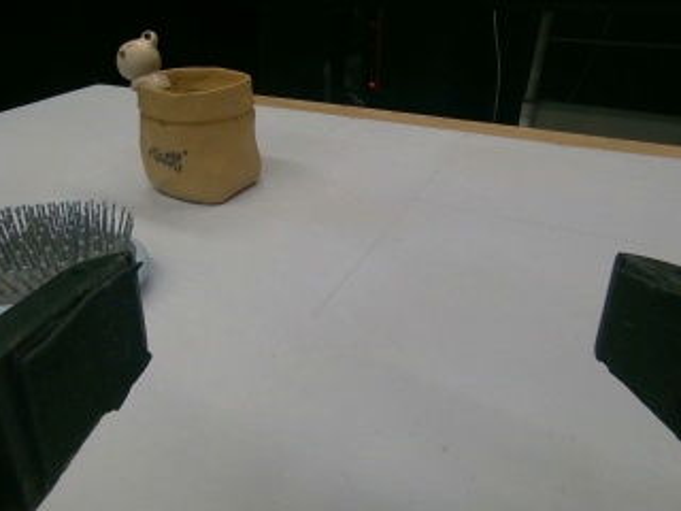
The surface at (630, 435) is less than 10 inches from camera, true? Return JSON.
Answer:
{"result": true}
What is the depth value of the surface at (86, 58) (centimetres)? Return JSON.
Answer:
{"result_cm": 129.8}
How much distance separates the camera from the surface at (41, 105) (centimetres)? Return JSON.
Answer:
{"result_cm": 55.2}
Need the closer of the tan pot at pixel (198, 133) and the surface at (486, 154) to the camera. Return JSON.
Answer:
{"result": "tan pot at pixel (198, 133)"}
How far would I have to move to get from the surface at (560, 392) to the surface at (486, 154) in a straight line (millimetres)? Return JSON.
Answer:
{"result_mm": 256}
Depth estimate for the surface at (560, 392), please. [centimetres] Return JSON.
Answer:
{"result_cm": 18.5}
